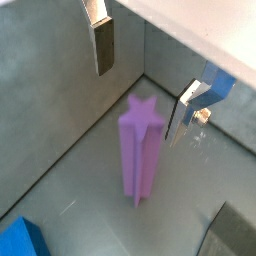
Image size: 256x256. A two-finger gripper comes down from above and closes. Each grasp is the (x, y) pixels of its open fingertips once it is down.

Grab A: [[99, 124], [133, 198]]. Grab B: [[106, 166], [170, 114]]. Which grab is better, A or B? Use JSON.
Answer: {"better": "B", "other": "slips"}

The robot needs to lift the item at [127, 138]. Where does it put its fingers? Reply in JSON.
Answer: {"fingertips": [[112, 133], [168, 140]]}

